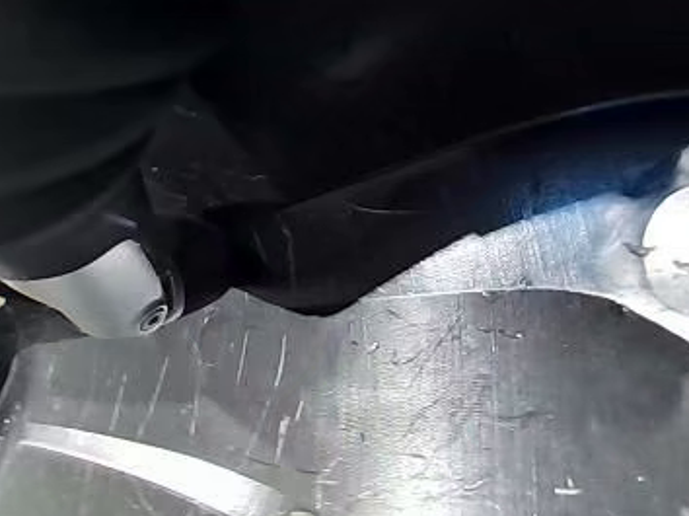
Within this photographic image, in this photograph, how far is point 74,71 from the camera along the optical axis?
65 mm

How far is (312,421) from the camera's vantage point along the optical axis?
0.475ft

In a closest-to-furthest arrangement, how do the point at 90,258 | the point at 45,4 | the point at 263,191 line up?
the point at 45,4 → the point at 90,258 → the point at 263,191

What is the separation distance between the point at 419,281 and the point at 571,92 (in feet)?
0.14

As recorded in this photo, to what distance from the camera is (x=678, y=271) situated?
0.09 m

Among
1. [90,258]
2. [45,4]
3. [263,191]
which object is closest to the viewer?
[45,4]

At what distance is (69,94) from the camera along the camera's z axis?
0.07m

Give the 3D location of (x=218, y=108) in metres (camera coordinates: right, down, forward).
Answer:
(-0.023, -0.027, 0.114)

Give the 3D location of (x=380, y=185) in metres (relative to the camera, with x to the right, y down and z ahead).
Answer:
(0.007, -0.014, 0.119)

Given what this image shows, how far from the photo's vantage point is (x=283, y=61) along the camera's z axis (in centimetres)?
10.8

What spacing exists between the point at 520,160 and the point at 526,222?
0.039 feet

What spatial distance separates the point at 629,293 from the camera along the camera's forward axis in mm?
94

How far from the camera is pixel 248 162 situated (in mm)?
122

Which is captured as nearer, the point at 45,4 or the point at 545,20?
the point at 45,4

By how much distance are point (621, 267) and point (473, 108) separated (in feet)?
0.12

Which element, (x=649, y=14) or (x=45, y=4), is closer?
(x=45, y=4)

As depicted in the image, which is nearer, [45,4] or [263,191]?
[45,4]

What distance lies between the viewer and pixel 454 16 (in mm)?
103

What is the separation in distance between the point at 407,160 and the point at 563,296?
39 mm

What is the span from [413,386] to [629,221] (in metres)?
0.04

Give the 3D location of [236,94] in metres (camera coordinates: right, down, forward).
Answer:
(-0.019, -0.029, 0.112)

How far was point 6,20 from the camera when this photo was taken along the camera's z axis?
0.196 feet
